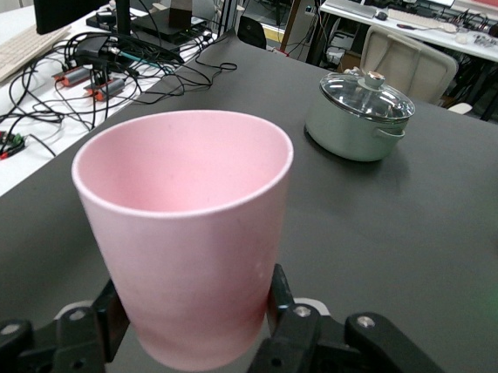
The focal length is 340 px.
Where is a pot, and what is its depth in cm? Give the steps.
Location: (357, 118)
Edge pixels: (314, 95), (404, 133)
Apparent size = √((404 − 314)² + (133 − 95)²) = 98 px
Actual size ≈ 23.2 cm
Distance from the camera = focal length × actual size ÷ apparent size = 340 × 23.2 ÷ 98 = 80.5 cm
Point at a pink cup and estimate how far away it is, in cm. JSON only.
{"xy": [182, 189], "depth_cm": 14.7}
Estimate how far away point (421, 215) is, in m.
0.753
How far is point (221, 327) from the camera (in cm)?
10.8
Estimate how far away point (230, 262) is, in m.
0.090
